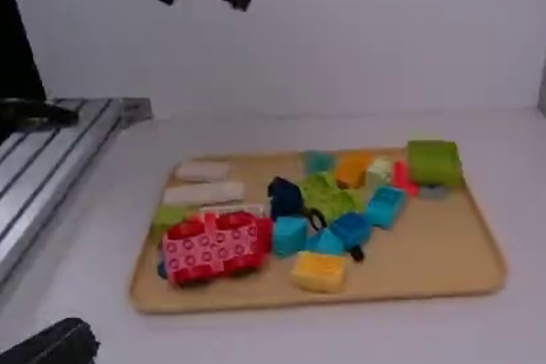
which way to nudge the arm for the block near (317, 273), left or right From what I can see, left.
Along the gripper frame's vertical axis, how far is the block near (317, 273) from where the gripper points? The gripper should go 24.9 cm down.
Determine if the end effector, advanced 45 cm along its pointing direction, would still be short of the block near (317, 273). no
